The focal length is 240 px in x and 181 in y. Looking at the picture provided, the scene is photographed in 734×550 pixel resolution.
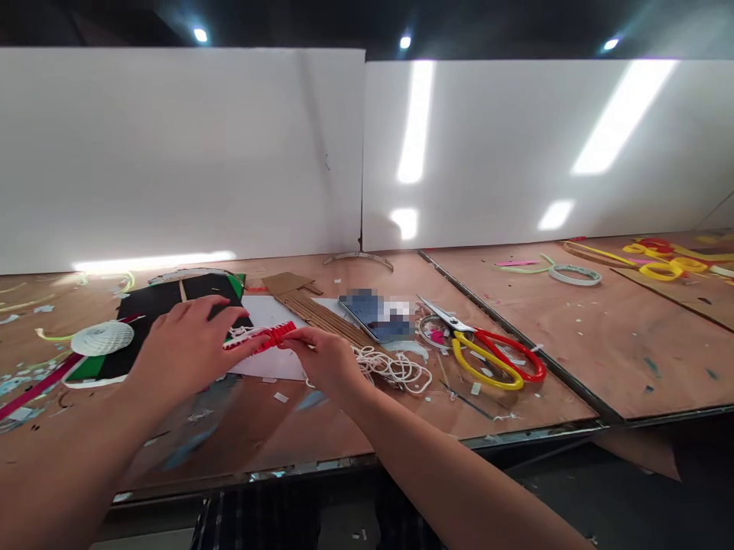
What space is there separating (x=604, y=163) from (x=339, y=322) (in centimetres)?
88.3

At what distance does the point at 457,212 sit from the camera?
2.307ft

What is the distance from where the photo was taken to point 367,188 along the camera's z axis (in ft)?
1.968

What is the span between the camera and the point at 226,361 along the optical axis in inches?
8.58

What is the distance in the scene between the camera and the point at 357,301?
0.503 meters

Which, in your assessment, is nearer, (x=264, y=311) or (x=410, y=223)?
(x=264, y=311)

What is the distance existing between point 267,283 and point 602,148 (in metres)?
0.934

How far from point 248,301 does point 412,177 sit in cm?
53.6

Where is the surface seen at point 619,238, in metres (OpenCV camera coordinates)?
(0.837, -0.161, 0.921)

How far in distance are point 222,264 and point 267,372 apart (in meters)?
0.459

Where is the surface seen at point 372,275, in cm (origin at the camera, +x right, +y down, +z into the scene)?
(1.0, 0.1, 59.4)

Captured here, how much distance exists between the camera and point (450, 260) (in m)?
0.687

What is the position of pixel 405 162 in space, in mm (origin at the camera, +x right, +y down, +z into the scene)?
(85, -338, 577)

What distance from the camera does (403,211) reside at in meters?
0.652

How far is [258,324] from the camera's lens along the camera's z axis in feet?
1.352

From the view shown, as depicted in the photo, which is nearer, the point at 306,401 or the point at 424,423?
the point at 424,423

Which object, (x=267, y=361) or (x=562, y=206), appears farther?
(x=562, y=206)

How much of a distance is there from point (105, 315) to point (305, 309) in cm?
42.1

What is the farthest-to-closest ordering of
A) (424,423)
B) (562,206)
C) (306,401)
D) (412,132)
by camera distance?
1. (562,206)
2. (412,132)
3. (306,401)
4. (424,423)

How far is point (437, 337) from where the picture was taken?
40.7cm

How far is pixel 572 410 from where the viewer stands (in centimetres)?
30.9

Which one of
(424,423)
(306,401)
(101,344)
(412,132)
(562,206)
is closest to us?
(424,423)

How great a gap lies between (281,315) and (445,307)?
31.4cm
